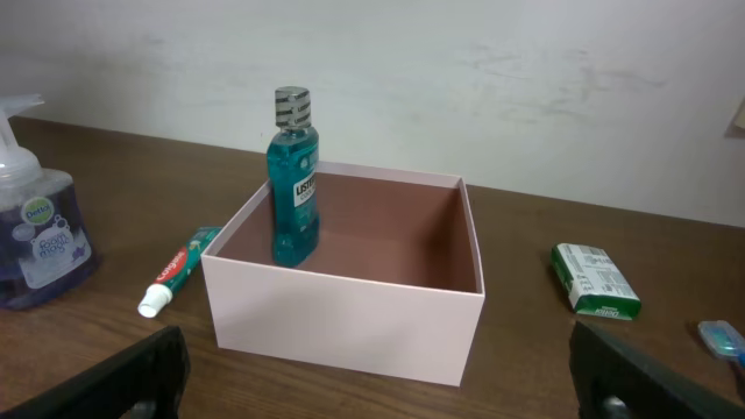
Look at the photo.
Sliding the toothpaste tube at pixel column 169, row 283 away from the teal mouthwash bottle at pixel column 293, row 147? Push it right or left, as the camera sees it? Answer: left
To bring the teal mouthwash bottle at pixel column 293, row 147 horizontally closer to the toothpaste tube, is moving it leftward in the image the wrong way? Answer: no
